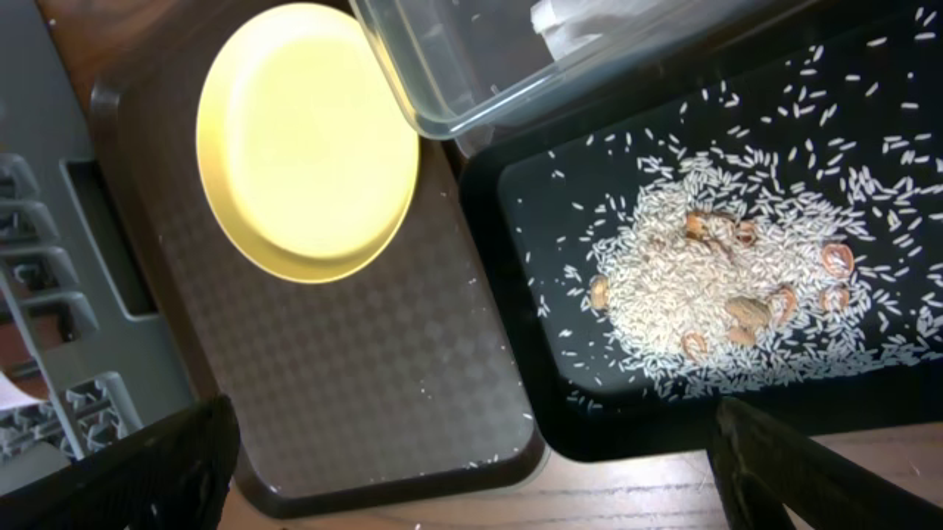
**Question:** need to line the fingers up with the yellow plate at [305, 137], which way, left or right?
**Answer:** left

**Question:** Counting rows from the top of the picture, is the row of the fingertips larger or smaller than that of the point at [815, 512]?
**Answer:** smaller

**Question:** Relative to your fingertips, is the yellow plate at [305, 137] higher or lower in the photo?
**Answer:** higher

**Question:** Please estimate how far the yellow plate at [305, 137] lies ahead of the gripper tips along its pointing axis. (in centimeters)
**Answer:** about 27.5 centimeters

